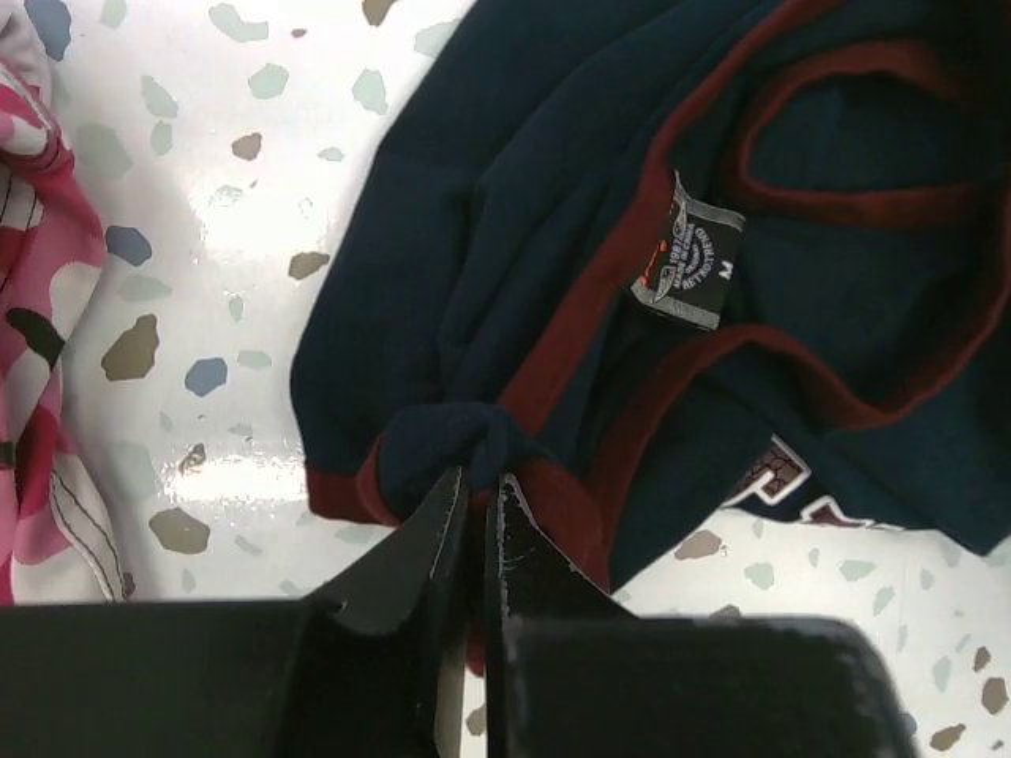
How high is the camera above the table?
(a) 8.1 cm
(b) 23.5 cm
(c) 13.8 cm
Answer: (b) 23.5 cm
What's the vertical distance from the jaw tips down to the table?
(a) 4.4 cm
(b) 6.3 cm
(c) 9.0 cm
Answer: (c) 9.0 cm
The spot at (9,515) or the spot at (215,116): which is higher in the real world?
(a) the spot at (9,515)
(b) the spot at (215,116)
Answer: (a) the spot at (9,515)
